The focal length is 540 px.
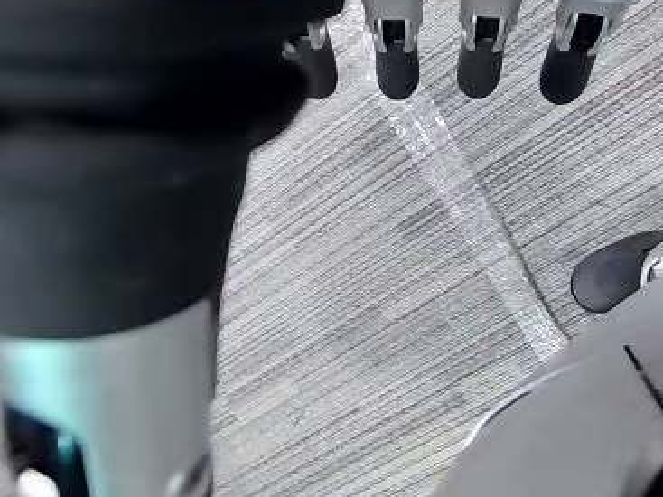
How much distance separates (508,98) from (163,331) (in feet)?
1.994

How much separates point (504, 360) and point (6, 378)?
2.025ft

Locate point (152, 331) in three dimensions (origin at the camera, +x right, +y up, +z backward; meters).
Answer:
(-0.021, -0.009, -0.068)

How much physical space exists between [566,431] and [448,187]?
0.530 meters

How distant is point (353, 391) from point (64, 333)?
0.664 meters

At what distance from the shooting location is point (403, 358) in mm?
675

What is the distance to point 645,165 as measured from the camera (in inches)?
21.77

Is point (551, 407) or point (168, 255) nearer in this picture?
point (168, 255)

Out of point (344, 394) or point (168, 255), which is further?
point (344, 394)

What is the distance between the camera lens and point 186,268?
66 millimetres

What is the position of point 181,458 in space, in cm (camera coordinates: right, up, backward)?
(-2.0, -2.8, -7.8)

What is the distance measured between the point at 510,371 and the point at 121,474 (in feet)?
1.997

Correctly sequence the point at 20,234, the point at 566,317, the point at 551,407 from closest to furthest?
the point at 20,234
the point at 551,407
the point at 566,317

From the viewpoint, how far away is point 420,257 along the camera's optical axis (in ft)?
2.159

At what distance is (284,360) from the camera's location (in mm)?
740

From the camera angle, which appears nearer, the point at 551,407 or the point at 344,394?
the point at 551,407

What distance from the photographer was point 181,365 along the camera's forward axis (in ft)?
0.239

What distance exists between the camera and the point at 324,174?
0.700 meters

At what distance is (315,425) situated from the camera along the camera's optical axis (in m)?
0.728

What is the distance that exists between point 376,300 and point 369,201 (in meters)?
0.124

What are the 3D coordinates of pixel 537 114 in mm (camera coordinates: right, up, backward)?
(233, 152, -593)

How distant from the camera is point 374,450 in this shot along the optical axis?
0.699 m

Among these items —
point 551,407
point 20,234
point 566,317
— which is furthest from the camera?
point 566,317
